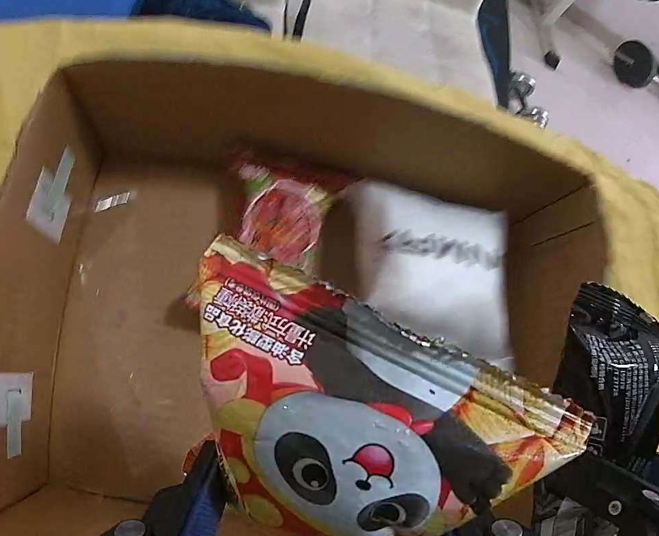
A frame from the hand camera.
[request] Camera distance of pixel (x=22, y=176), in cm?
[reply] 16.9
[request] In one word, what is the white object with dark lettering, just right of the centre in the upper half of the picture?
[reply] Packet
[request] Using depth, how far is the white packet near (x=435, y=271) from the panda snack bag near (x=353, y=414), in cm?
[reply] 17.7
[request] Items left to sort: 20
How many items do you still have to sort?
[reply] 20 items
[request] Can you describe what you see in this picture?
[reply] A colourful packet with a cartoon panda is in front of my gripper, over an open cardboard box with a red packet and a white packet inside, and a black packet is at the right.
